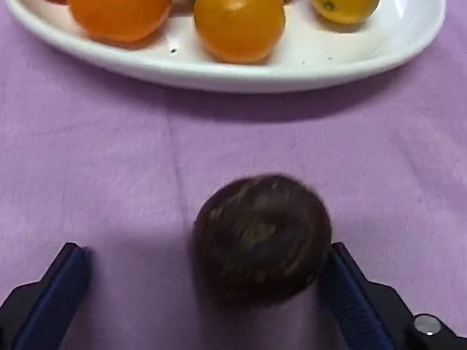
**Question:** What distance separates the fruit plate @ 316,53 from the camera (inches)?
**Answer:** 6.5 in, roughly.

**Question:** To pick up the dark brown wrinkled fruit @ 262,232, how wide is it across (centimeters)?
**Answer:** Close to 4.2 cm.

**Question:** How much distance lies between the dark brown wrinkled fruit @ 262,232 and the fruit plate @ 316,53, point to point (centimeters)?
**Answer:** Roughly 9.8 cm in a straight line.

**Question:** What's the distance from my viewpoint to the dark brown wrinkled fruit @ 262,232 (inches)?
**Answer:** About 4.2 in.

